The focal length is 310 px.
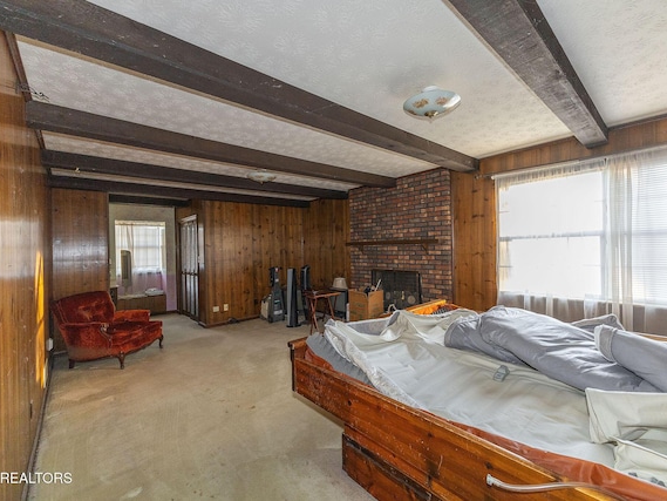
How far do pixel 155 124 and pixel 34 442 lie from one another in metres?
2.47

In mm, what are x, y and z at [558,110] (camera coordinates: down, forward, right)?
(-991, 2155, 1603)

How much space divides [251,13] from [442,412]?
1.95 m

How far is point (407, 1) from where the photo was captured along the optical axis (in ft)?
4.40

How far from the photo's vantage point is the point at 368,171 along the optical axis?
14.6 feet

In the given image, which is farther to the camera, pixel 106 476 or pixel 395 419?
pixel 106 476

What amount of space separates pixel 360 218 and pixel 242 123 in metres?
3.10

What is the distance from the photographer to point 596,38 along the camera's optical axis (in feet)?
5.22

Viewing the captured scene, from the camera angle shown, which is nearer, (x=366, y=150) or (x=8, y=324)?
(x=8, y=324)

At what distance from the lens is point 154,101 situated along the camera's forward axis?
89.0 inches

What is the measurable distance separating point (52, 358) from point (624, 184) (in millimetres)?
6480

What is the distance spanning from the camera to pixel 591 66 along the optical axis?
1.85 metres

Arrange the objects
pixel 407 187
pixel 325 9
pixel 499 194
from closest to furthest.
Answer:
pixel 325 9
pixel 499 194
pixel 407 187

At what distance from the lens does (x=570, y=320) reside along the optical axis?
3.13 metres

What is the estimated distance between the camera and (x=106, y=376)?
3464mm

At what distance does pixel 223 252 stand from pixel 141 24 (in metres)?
4.67

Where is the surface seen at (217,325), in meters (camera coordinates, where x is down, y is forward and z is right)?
(1.36, 5.65, -2.09)

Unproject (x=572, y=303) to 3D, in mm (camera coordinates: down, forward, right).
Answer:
(544, 3125, 2471)

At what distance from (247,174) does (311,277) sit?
3.01 metres

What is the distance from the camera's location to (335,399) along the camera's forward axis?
1.68m

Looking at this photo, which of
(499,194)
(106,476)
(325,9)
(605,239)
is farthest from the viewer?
(499,194)

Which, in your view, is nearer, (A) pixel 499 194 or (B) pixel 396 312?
(B) pixel 396 312

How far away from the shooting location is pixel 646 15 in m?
1.44
